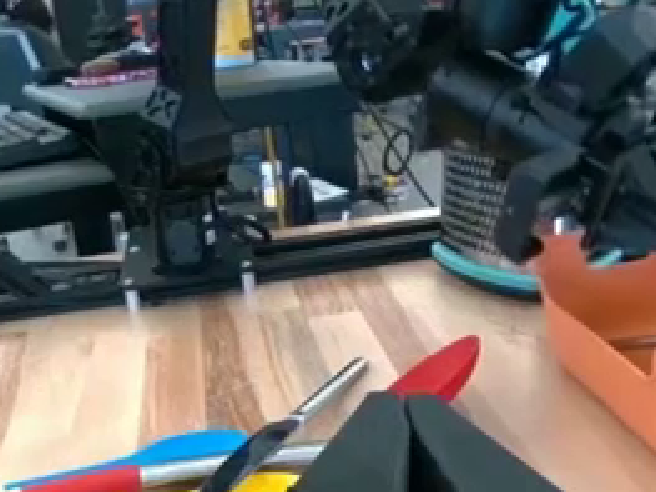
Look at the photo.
Looking at this photo, what's the depth of point (445,418), in centimetres? -> I'd say 9.2 centimetres.
What distance separates point (447,226) from the camera, in centimetres? -> Roughly 74.3 centimetres.
What depth would a depth sensor at the camera report for point (589,355), in centimetres? -> 48.0 centimetres from the camera.
How far off is point (68,233) from whoever took this picture, in centimetres? -> Somewhere near 113.6 centimetres.
Looking at this photo, is point (265,325) farther from the camera than point (597,8)? -> Yes.
From the viewpoint of this shot, is point (308,243) under 100 centimetres away? -> Yes.
